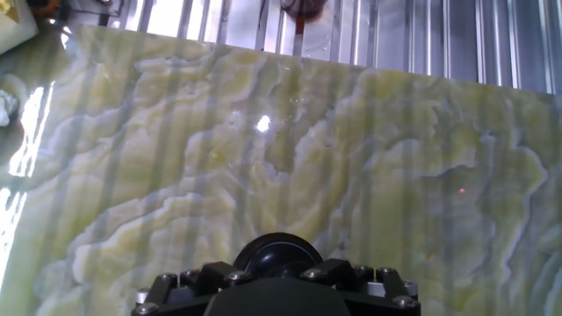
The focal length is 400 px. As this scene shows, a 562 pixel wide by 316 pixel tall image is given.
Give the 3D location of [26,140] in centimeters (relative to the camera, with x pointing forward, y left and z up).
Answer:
(36.4, 23.5, 1.3)

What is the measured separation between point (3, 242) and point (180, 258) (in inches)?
5.93

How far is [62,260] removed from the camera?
342 millimetres

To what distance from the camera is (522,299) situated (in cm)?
37.5

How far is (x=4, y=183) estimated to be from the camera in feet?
1.158

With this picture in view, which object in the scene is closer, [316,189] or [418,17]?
[316,189]

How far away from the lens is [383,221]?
14.96 inches

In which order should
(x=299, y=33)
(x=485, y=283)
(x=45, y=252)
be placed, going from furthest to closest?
1. (x=299, y=33)
2. (x=485, y=283)
3. (x=45, y=252)

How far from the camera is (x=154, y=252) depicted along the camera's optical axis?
35.1cm

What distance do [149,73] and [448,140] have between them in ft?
1.014

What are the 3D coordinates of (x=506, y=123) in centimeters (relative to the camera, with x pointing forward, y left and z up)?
(42.1, -23.5, 3.3)

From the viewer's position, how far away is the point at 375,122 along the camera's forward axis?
1.329ft

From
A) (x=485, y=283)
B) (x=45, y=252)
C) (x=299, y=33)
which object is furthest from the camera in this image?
(x=299, y=33)

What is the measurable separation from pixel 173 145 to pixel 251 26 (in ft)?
0.497

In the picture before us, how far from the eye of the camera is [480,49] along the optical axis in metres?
0.444

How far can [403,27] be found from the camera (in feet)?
1.446

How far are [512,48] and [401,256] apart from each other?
0.271 metres

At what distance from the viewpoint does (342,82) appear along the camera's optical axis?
0.413 m

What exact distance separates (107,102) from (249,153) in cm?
14.4

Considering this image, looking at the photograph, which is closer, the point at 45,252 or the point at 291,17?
the point at 45,252

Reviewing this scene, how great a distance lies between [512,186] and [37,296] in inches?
17.77

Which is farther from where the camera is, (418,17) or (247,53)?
(418,17)

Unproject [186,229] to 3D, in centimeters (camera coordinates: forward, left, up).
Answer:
(35.9, 8.8, -6.8)
